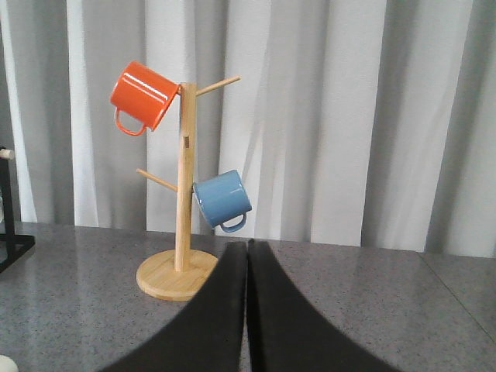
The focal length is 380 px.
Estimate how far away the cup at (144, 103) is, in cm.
46.1
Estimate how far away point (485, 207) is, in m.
0.70
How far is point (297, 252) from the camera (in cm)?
69.1
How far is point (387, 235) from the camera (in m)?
0.73
